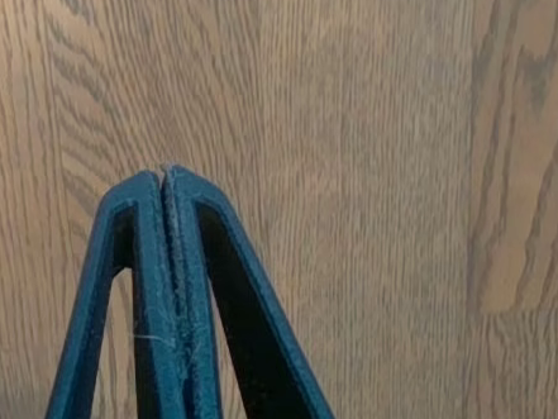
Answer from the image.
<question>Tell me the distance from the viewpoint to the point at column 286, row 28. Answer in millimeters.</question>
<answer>501 mm</answer>
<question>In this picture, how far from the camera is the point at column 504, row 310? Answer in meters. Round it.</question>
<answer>0.57 m</answer>
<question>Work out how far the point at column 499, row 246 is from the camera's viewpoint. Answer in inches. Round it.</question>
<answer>22 in</answer>
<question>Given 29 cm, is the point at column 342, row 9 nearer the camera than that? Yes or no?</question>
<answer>No</answer>
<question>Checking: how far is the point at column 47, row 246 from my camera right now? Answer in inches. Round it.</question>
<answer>20 in</answer>
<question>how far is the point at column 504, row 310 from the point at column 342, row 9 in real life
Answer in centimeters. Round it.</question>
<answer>22 cm</answer>
